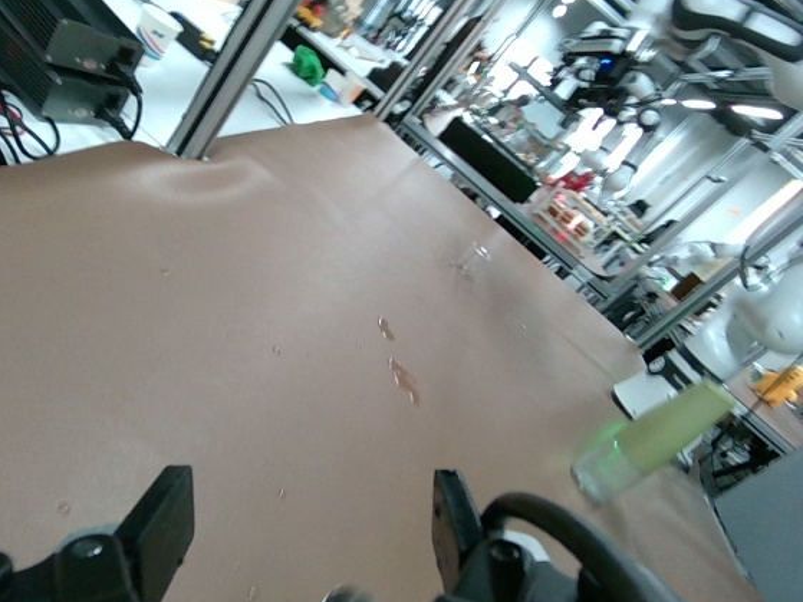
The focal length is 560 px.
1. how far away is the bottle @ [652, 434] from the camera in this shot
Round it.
77 cm
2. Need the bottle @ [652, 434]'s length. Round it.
24 cm
